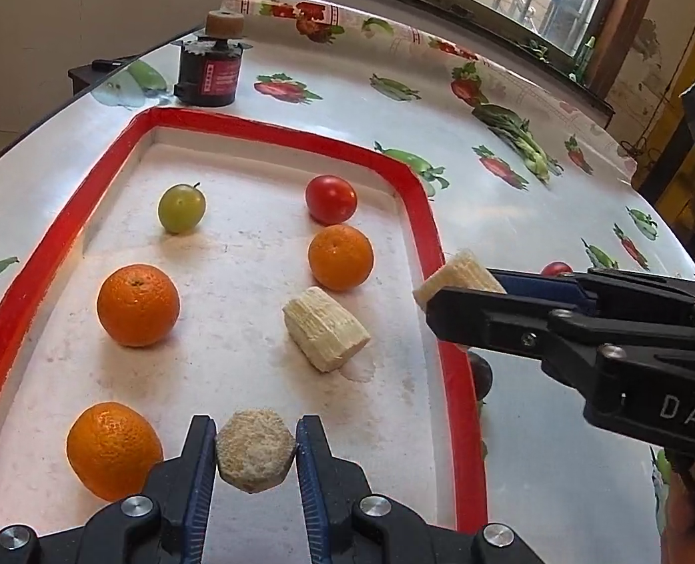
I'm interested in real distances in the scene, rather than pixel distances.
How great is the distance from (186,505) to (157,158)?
0.837 ft

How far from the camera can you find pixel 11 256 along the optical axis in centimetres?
16.7

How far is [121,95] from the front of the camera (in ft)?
0.97

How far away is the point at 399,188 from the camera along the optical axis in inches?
12.24

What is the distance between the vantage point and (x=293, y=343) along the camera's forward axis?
0.644 ft

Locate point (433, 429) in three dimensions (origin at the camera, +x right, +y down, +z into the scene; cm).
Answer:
(4.5, 7.1, 19.2)

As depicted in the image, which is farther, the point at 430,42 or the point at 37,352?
the point at 430,42

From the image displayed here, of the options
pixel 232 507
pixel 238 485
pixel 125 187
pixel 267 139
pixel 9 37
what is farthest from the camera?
pixel 9 37

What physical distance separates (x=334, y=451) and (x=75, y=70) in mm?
1334

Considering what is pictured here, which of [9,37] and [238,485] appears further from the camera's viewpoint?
[9,37]

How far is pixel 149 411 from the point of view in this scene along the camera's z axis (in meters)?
0.15

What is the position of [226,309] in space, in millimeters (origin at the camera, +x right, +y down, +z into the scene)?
(-59, 13, 195)

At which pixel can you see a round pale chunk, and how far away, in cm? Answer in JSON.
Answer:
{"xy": [255, 450], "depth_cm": 10.2}

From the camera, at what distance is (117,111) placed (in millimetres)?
282

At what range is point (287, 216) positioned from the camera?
10.23 inches

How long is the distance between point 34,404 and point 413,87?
2.076ft

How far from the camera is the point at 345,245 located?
214 mm

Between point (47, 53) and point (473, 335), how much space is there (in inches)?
71.49

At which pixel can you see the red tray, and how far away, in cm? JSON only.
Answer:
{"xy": [464, 419], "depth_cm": 17.6}
